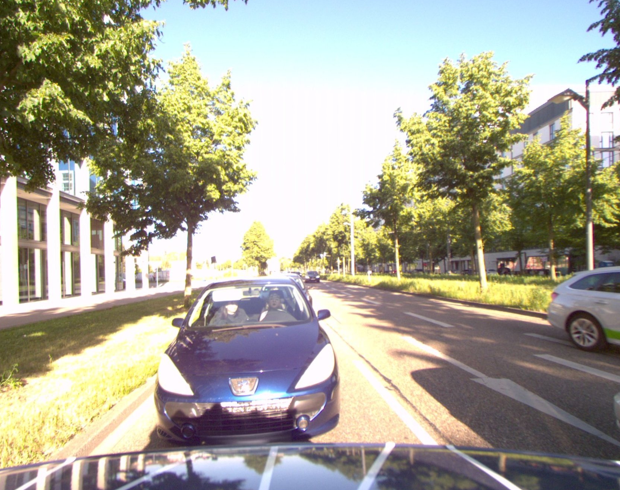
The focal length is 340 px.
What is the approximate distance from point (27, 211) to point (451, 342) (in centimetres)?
2592

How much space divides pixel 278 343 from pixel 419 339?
5582mm

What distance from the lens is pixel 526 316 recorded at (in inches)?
295

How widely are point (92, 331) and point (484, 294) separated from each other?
47.2 feet

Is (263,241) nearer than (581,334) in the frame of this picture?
No

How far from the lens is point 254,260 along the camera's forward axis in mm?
44930

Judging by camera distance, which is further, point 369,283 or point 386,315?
point 369,283

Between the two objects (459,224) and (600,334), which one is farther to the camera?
(459,224)

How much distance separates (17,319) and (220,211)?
939 cm

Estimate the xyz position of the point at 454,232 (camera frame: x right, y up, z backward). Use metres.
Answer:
(14.86, 1.10, -37.71)

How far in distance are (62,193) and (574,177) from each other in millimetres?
33850

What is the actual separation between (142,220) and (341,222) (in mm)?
30671

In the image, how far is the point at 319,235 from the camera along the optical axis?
53989 mm

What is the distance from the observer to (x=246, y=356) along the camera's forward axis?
304 cm

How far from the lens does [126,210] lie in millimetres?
12665

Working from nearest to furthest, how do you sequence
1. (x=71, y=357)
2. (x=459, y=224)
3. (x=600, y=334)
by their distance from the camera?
(x=600, y=334), (x=71, y=357), (x=459, y=224)

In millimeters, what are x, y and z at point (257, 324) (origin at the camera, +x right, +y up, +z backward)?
(-900, -1333, -5548)

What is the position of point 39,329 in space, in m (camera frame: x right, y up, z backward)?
(-8.43, -2.61, -9.57)

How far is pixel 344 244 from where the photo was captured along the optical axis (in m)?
43.8

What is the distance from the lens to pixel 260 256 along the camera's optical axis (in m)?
54.9

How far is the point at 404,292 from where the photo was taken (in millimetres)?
20277

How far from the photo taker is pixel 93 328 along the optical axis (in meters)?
9.42

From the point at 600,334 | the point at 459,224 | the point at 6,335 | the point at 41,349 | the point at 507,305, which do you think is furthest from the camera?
the point at 459,224
